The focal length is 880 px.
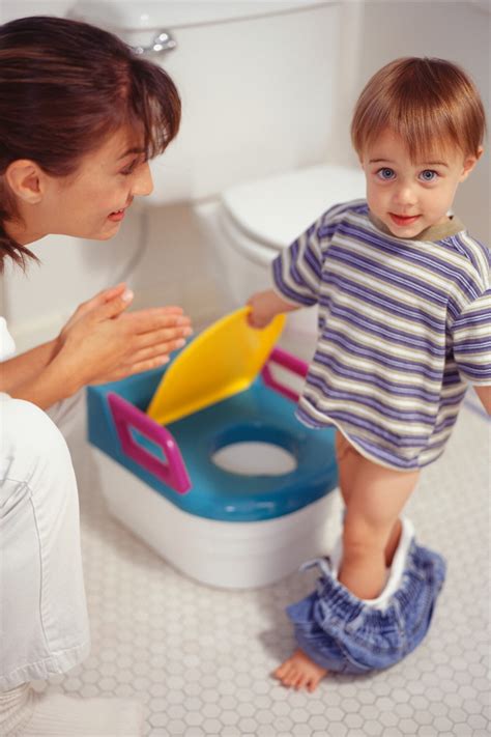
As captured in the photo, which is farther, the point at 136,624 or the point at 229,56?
the point at 229,56

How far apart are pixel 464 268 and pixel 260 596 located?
59cm

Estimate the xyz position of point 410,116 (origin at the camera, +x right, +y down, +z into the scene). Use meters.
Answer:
(0.16, -0.24, 0.85)

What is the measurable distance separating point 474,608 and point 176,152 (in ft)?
2.95

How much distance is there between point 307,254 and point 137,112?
0.95ft

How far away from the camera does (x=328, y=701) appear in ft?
3.60

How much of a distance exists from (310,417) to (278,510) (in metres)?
0.19

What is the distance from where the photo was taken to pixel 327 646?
3.57 ft

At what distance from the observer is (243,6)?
59.3 inches

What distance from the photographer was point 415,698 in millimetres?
1104

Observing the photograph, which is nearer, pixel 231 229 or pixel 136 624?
pixel 136 624

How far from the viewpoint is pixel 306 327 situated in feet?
4.48

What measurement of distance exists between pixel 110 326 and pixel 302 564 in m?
0.43

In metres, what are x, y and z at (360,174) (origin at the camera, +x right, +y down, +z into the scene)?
(0.21, -0.35, 1.59)

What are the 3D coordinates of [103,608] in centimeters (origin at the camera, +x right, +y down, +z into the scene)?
(-20, 33, 123)

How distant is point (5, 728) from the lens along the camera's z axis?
3.07ft

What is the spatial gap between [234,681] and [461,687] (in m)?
0.29

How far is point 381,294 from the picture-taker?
3.14 ft

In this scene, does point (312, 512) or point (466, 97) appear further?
point (312, 512)

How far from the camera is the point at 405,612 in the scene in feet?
3.67

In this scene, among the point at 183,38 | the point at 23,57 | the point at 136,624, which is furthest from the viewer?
the point at 183,38

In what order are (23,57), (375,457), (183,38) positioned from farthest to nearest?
(183,38), (375,457), (23,57)

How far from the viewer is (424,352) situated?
94 centimetres
